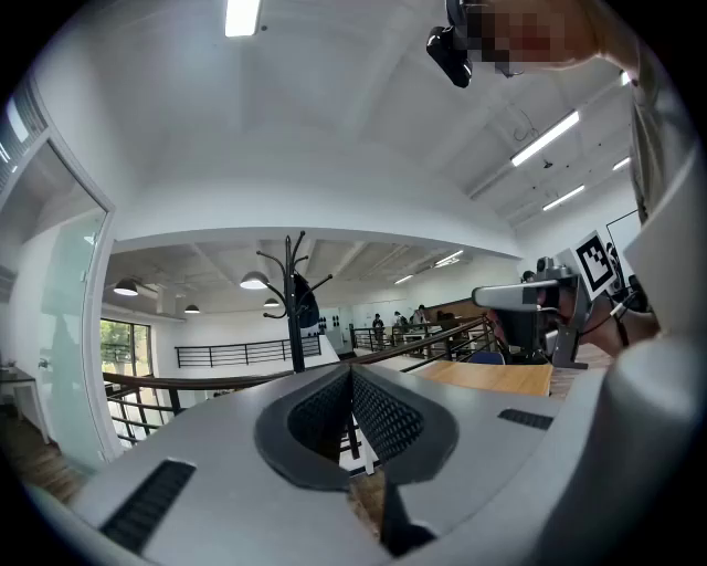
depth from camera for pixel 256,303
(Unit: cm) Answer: About 583.7 cm
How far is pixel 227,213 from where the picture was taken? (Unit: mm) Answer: About 1128 mm
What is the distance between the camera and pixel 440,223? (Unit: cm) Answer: About 208.1 cm
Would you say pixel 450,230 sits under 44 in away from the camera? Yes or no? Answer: No
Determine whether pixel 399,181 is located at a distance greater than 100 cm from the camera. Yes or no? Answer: Yes
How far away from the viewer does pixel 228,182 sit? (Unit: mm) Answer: About 1202 mm
